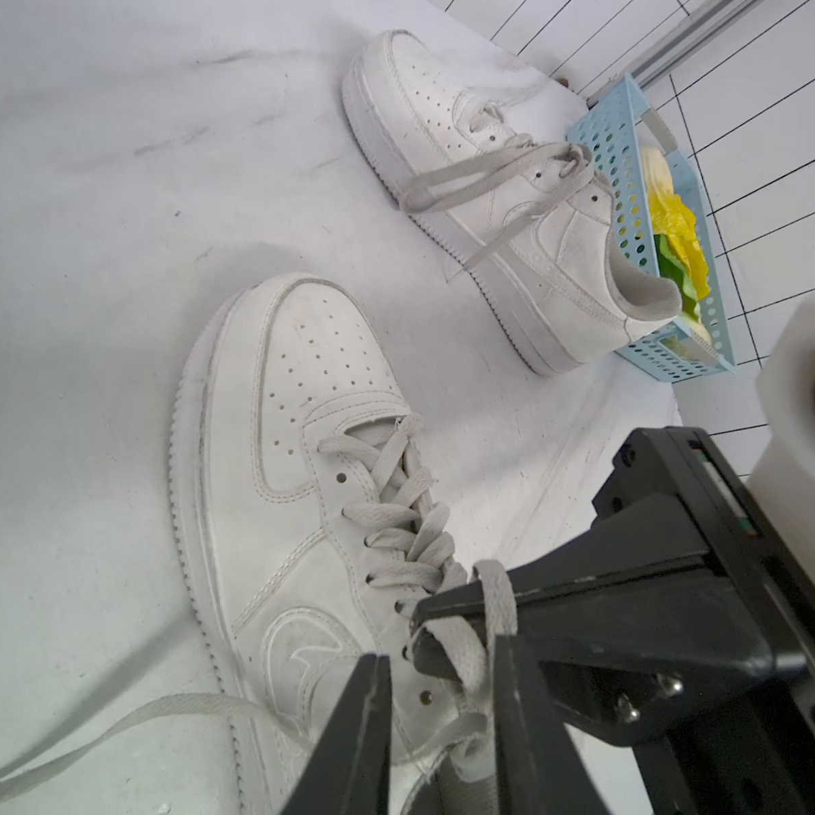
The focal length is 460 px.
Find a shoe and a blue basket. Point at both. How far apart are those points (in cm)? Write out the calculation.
Shoe: pixel (513, 202), depth ≈ 30.7 cm
Blue basket: pixel (676, 354), depth ≈ 48.7 cm
Gap in the image plane ≈ 22.4 cm
Depth gap = 48.7 − 30.7 = 18.0 cm
Total distance = √(gap in the image plane² + depth gap²) = √(22.4² + 18.0²) = 28.7 cm
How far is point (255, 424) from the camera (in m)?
0.180
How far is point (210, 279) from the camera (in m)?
0.227
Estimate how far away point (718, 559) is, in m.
0.119
